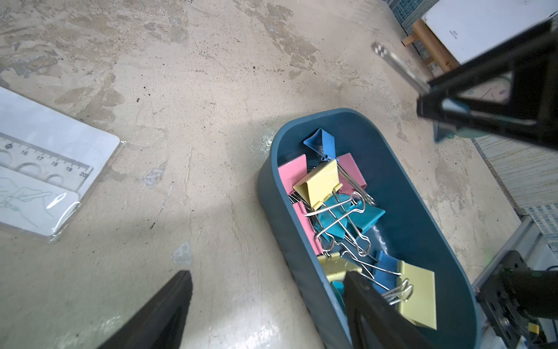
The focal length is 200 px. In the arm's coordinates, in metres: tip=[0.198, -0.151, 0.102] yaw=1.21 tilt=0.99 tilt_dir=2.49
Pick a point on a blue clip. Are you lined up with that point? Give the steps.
Blue clip: at (320, 142)
Going straight down, the gripper lands at: (231, 278)
Error right in the picture ≈ 0.076 m
Error up in the picture ≈ 0.124 m
Picture right, in the arm's axes = (cos(yaw), sin(yaw)) = (cos(1.21), sin(1.21)) = (0.353, 0.936)
Picture up, in the arm's axes = (-sin(yaw), cos(yaw)) = (-0.936, 0.353)
Move = error right * picture right + error up * picture up = 0.076 * (0.353, 0.936) + 0.124 * (-0.936, 0.353) = (-0.089, 0.115) m
New position = tip + move = (0.198, -0.151) + (-0.089, 0.115) = (0.109, -0.036) m
Length of the move = sqrt((-0.089)^2 + 0.115^2) = 0.145 m
Lined up (within 0.02 m)? 0.145 >= 0.02, so no
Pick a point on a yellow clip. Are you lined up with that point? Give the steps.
Yellow clip: at (314, 187)
Going straight down, the gripper lands at: (231, 278)
Error right in the picture ≈ 0.073 m
Error up in the picture ≈ 0.079 m
Picture right, in the arm's axes = (cos(yaw), sin(yaw)) = (cos(1.21), sin(1.21)) = (0.353, 0.936)
Picture up, in the arm's axes = (-sin(yaw), cos(yaw)) = (-0.936, 0.353)
Move = error right * picture right + error up * picture up = 0.073 * (0.353, 0.936) + 0.079 * (-0.936, 0.353) = (-0.048, 0.096) m
New position = tip + move = (0.198, -0.151) + (-0.048, 0.096) = (0.150, -0.055) m
Length of the move = sqrt((-0.048)^2 + 0.096^2) = 0.107 m
Lined up (within 0.02 m)? 0.107 >= 0.02, so no
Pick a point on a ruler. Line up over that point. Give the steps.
Ruler: at (66, 176)
Going straight down, the gripper lands at: (231, 278)
Error right in the picture ≈ -0.129 m
Error up in the picture ≈ 0.062 m
Picture right, in the arm's axes = (cos(yaw), sin(yaw)) = (cos(1.21), sin(1.21)) = (0.353, 0.936)
Picture up, in the arm's axes = (-sin(yaw), cos(yaw)) = (-0.936, 0.353)
Move = error right * picture right + error up * picture up = -0.129 * (0.353, 0.936) + 0.062 * (-0.936, 0.353) = (-0.104, -0.099) m
New position = tip + move = (0.198, -0.151) + (-0.104, -0.099) = (0.094, -0.250) m
Length of the move = sqrt((-0.104)^2 + (-0.099)^2) = 0.144 m
Lined up to begin with (within 0.02 m)? 0.144 >= 0.02, so no
